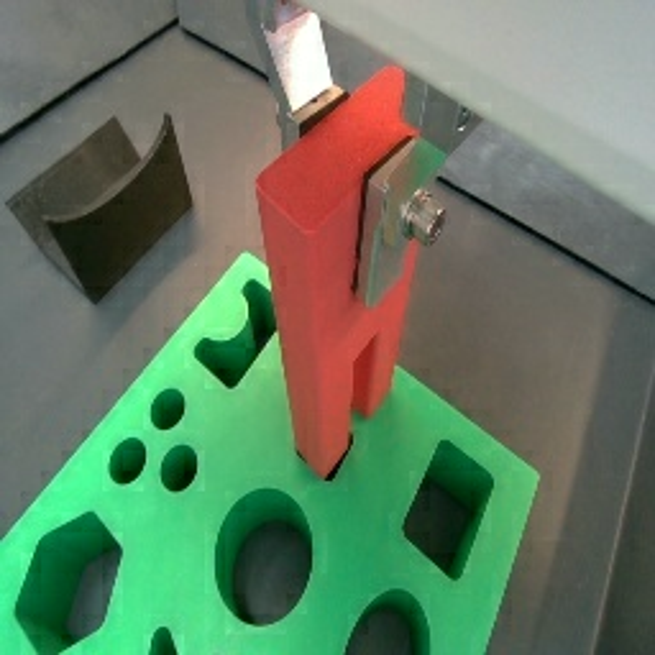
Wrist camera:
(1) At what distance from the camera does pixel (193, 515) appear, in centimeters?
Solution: about 22.2 cm
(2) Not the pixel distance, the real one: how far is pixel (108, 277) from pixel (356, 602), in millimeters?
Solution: about 288 mm
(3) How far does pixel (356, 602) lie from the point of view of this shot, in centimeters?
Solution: about 20.3 cm
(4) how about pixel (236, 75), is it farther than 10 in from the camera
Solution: yes
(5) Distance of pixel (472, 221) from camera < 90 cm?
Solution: yes
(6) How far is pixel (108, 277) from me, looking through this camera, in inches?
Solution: about 13.8 in
